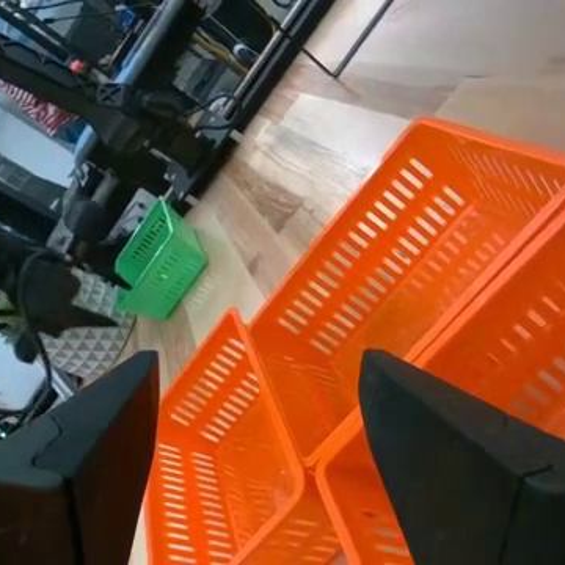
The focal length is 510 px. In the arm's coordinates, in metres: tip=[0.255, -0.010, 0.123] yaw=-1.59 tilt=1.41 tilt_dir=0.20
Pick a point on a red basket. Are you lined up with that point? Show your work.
Red basket: at (465, 190)
Where the gripper would land if lowered straight down: right of the image
Error right in the image ≈ 0.039 m (measured in the arm's xy plane; from this camera angle, the point appears left of the landing spot)
Error up in the image ≈ 0.183 m
Image right, in the arm's axes = (cos(yaw), sin(yaw)) = (cos(-1.59), sin(-1.59)) = (-0.019, -1.000)
Image up, in the arm's axes = (-sin(yaw), cos(yaw)) = (1.000, -0.019)
Move = error right × image right + error up × image up = 0.039 × (-0.019, -1.000) + 0.183 × (1.000, -0.019) = (0.182, -0.042) m
Goal = tip + move = (0.255, -0.010) + (0.182, -0.042) = (0.437, -0.052) m
Distance to move = √(0.182² + (-0.042)²) = 0.187 m
Lined up (within 0.02 m)? 0.187 ≥ 0.02, so no
